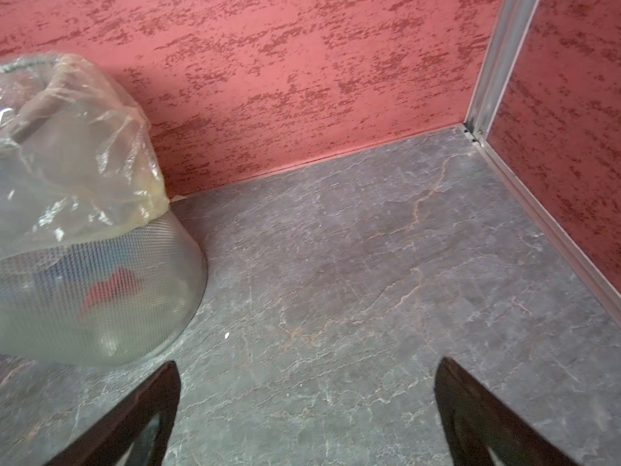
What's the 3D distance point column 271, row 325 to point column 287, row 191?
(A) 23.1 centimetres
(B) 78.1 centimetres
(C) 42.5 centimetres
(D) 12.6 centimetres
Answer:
(A) 23.1 centimetres
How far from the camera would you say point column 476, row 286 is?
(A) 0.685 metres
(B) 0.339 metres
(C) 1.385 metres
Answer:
(B) 0.339 metres
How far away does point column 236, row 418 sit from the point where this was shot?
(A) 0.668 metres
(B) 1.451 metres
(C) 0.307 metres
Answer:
(C) 0.307 metres
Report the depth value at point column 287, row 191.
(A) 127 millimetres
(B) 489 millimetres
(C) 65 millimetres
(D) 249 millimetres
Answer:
(B) 489 millimetres
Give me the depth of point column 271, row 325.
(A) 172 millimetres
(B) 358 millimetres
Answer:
(B) 358 millimetres
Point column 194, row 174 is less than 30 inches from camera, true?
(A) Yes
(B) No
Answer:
(A) Yes
